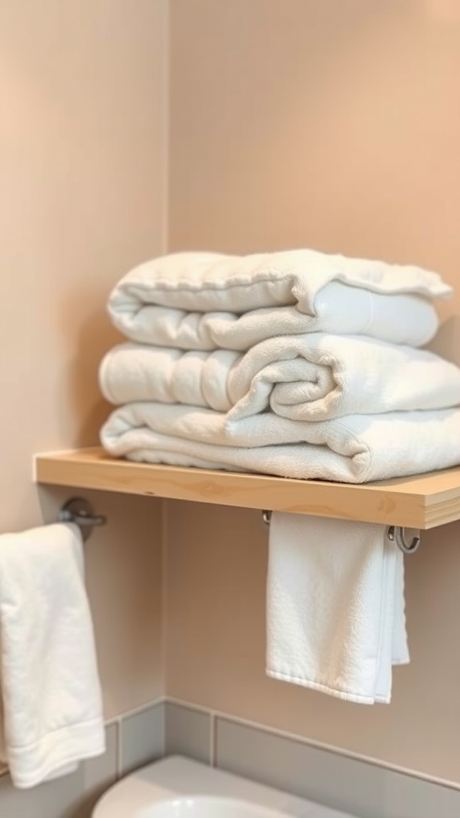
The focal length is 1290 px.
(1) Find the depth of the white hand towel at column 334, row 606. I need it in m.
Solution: About 1.36 m.
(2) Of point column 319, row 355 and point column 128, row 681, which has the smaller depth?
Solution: Point column 319, row 355.
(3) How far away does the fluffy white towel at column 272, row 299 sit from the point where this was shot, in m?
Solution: About 1.35 m.
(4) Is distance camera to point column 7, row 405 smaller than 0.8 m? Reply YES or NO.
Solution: NO.
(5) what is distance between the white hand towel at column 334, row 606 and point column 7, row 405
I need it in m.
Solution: About 0.45 m.
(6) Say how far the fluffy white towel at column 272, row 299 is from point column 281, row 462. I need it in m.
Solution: About 0.17 m.
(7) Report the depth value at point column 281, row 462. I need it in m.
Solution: About 1.34 m.
